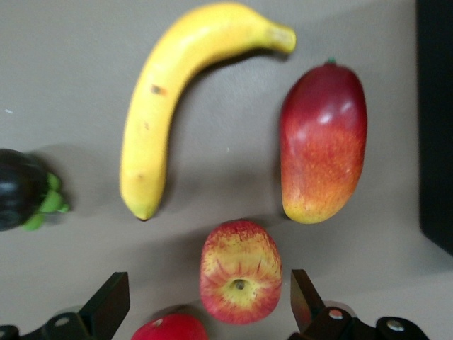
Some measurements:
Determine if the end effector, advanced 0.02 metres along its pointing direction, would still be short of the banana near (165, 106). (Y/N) Y.
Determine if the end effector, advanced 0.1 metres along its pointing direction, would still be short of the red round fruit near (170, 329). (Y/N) N.
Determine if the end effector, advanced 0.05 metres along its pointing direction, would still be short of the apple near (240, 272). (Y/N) N.
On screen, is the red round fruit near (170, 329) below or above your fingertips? Below.
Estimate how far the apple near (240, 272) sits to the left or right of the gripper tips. 0.018 metres right.
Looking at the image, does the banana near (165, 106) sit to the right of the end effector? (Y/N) N.
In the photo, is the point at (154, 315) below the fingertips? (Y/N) Y.
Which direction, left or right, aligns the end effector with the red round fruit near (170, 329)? Left.
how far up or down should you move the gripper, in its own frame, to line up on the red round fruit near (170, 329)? 0.074 metres down.
